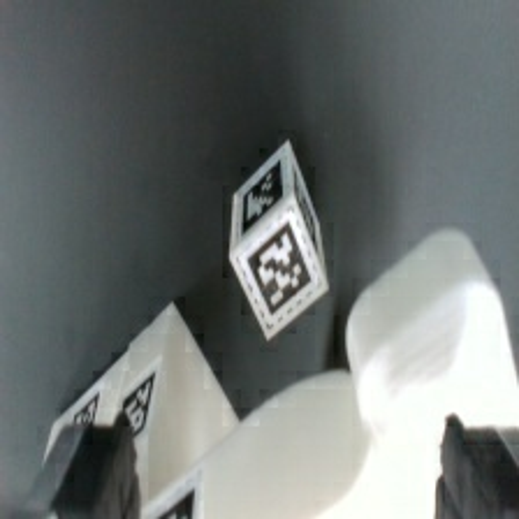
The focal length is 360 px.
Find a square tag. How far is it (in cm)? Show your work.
Location: (279, 272)
Opposite edges: (255, 279), (302, 259)
Span in pixels = sqrt((302 - 255)**2 + (279 - 259)**2) = 51 px
Physical span ~ 2.0 cm
Depth = focal length * physical span / span in pixels = 360 * 2.0 / 51 = 14.1 cm
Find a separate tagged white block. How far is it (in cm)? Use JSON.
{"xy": [276, 256], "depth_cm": 14.9}
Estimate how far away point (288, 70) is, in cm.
15.6
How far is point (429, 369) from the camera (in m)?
0.086
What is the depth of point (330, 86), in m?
0.159
